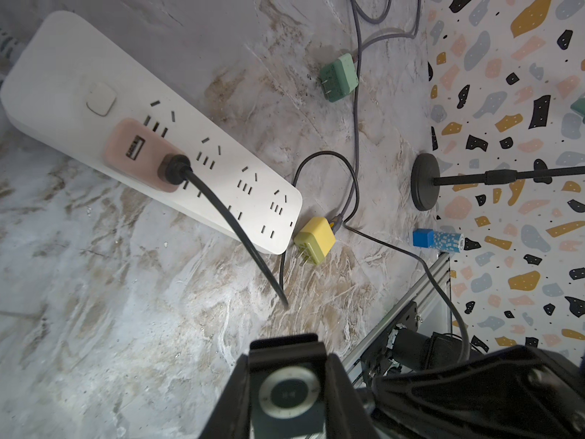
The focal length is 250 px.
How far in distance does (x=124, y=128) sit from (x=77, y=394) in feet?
0.623

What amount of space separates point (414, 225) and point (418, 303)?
0.175m

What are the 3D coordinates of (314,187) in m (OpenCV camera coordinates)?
(0.029, -0.039, 0.338)

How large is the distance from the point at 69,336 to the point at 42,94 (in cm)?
15.6

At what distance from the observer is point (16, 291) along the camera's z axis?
15.7cm

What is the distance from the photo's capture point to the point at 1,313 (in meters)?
0.153

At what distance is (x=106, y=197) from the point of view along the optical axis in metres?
0.188

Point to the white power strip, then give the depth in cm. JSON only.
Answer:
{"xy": [151, 128], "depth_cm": 18.2}

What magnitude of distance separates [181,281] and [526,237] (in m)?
0.715

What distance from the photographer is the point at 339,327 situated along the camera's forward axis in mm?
386

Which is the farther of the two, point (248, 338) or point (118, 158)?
point (248, 338)

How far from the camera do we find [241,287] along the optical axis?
0.269 m

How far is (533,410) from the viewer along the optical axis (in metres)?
0.102

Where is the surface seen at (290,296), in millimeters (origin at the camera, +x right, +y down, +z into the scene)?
(-4, 94, 317)

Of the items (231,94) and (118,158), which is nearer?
(118,158)

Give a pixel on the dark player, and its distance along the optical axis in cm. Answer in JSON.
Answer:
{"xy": [286, 402], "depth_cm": 7.9}

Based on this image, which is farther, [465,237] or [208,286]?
[465,237]

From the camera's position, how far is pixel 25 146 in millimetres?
159

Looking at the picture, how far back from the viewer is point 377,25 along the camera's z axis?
1.362 feet
